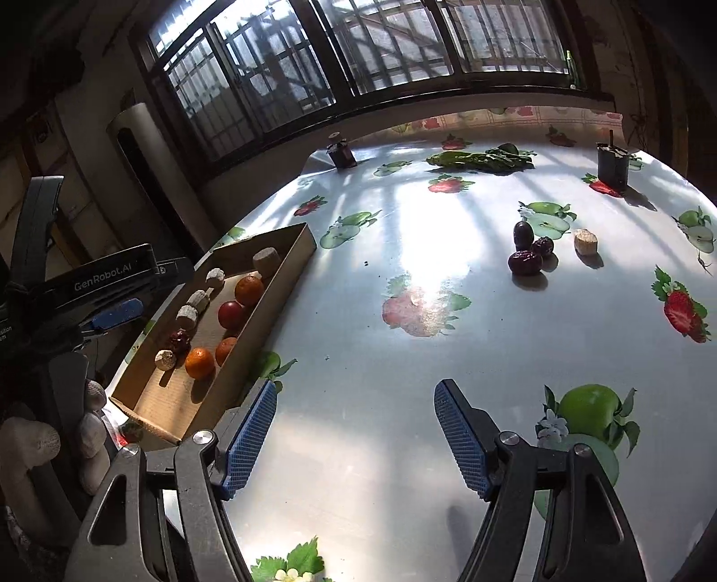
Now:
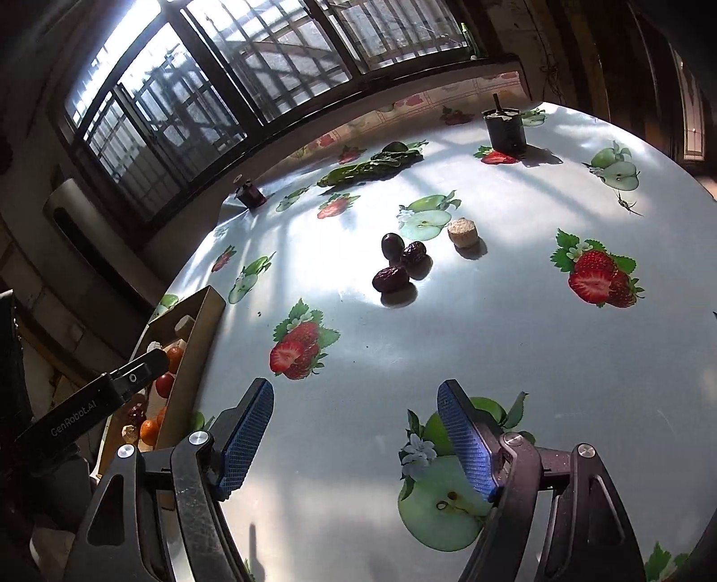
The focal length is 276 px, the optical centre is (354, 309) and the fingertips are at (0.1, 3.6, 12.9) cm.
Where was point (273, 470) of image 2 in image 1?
[384, 431]
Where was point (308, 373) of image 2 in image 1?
[435, 332]
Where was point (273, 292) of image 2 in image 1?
[382, 246]
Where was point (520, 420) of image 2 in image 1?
[631, 411]
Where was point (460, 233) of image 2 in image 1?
[586, 241]
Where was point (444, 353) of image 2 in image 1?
[574, 341]
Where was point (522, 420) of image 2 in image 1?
[632, 411]
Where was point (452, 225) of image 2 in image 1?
[578, 233]
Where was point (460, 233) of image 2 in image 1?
[586, 242]
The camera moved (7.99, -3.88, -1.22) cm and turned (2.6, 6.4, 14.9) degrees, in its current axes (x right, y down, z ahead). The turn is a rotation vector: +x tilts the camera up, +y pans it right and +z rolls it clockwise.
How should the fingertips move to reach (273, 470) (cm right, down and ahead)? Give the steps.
In image 1: (384, 431)
Lens distortion: too large to triangulate
Estimated depth: about 17.2 cm
Right of the camera: about -6.0 cm
Down from the camera: about 11.9 cm
Offset = (right, down, depth) - fingertips = (-6.0, 11.9, 17.2) - (0.1, 3.6, 12.9) = (-6.1, 8.3, 4.3) cm
Is that point where the fingertips would close? no
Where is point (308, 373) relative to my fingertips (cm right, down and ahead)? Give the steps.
In image 1: (435, 332)
Lens distortion: small
Corrected for the turn = (435, 332) rotated by (-2.6, -6.4, -14.9) degrees = (408, 327)
Shift in x = 408 - 308 = 100 px
Pixels from centre = 408 - 354 = 54 px
Depth = (focal length * move right - pixels from centre * move ahead) / shift = (276 * 7.99 - 54 * (-1.22)) / 100 = (2205.24 - (-65.88)) / 100 = 2271.12 / 100 = 22.7 cm
Right of the camera: about -3.9 cm
Down from the camera: about 5.5 cm
Offset = (right, down, depth) - fingertips = (-3.9, 5.5, 22.7) - (0.1, 3.6, 12.9) = (-4.0, 1.9, 9.8) cm
Is that point where the fingertips would close? no
